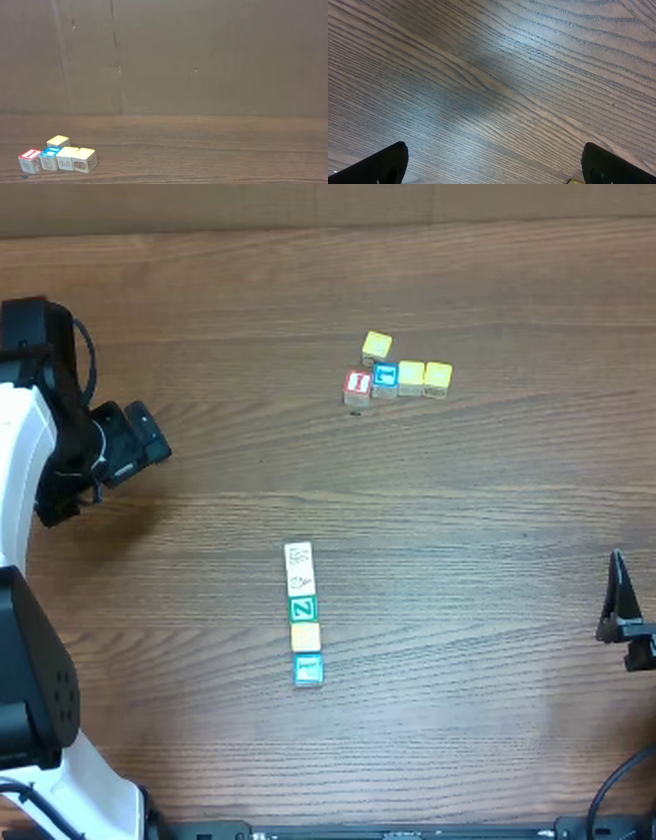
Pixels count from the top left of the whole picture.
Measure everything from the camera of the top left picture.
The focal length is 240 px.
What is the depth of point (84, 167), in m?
0.416
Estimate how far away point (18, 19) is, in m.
0.570
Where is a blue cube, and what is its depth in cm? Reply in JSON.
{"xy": [50, 159], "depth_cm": 41.7}
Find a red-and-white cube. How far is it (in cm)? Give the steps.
Position in the image: (30, 160)
Opposite edges: (29, 173), (30, 149)
Size in the image = sqrt((30 - 29)**2 + (173 - 149)**2) = 24 px
Actual size ~ 4.3 cm
Depth = focal length * actual size / size in the image = 240 * 4.3 / 24 = 43.0 cm
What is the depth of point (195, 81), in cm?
59.6
